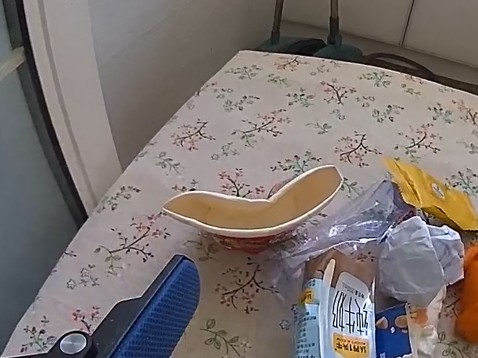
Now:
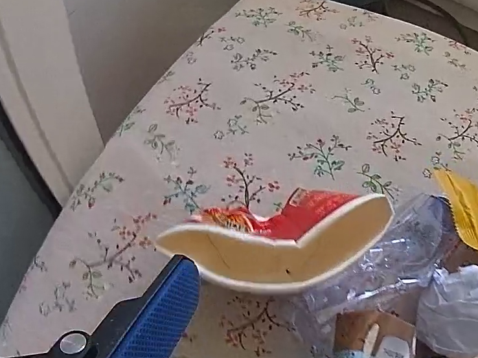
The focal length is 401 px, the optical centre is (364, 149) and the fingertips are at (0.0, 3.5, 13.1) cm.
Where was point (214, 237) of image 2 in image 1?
[207, 200]
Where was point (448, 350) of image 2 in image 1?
[406, 294]
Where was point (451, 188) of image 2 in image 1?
[396, 168]
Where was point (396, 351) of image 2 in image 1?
[355, 289]
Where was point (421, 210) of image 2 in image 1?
[380, 196]
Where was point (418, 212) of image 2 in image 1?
[377, 198]
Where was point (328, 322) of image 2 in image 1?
[298, 267]
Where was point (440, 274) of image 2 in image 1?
[390, 230]
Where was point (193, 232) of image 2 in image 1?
[192, 199]
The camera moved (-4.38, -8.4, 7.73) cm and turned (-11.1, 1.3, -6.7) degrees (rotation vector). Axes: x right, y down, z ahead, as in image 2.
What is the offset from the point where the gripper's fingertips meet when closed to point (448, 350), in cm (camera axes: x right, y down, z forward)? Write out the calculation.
Match in image 1: (406, 294)
Lens distortion: too large to triangulate
Estimated depth ≈ 25.4 cm
Right of the camera ≈ 6.0 cm
Down from the camera ≈ 14.3 cm
From the fingertips = (right, down, depth) − fingertips = (6.0, 14.3, 25.4) − (0.0, 3.5, 13.1) = (6.0, 10.8, 12.3) cm
If I closed now, would that point be between the fingertips? no
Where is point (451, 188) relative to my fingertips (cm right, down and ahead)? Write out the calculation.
Match in image 1: (396, 168)
Lens distortion: small
Without the rotation = (396, 168) rotated by (11.1, -1.3, 6.7) degrees = (389, 93)
Shift in y = 93 − 188 = -95 px
Pixels from centre = 93 − 149 = -56 px
Depth = (focal length × move down − pixels from centre × move ahead) ÷ shift = (401 × (-8.4) − (-56) × 7.73) ÷ (-95) = (-3368.4 − (-432.88)) ÷ (-95) = -2935.52 ÷ (-95) = 30.9 cm
Right of the camera = (x − centre x) × depth ÷ focal length = (451 − 364) × 30.9 ÷ 401 = 6.7 cm
Down from the camera = (y − centre y) × depth ÷ focal length = (188 − 149) × 30.9 ÷ 401 = 3.0 cm
From the fingertips = (right, down, depth) − fingertips = (6.7, 3.0, 30.9) − (0.0, 3.5, 13.1) = (6.7, -0.5, 17.8) cm
If I closed now, would that point be between the fingertips? no
